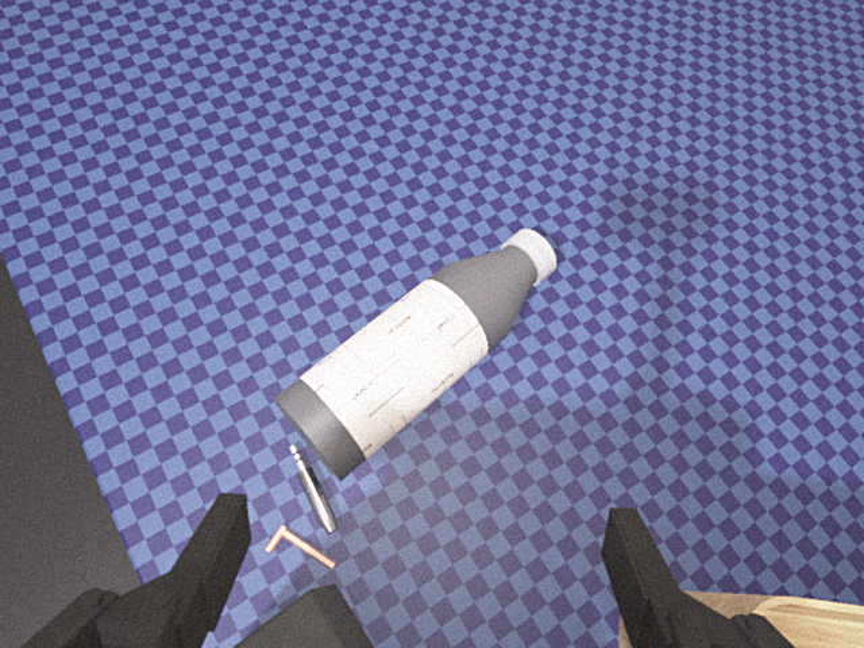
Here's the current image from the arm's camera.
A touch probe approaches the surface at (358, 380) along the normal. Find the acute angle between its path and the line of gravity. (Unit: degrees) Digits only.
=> 1
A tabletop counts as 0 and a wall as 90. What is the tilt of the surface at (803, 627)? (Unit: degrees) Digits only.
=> 0
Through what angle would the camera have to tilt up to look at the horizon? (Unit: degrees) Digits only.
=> 66
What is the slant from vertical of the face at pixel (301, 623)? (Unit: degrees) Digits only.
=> 90
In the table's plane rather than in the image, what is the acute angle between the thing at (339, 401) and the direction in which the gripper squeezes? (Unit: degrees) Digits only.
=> 45
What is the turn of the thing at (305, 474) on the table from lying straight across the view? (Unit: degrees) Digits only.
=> 60
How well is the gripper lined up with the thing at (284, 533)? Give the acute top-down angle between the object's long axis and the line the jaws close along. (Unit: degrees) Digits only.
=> 29
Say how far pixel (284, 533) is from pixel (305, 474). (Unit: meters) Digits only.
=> 0.03
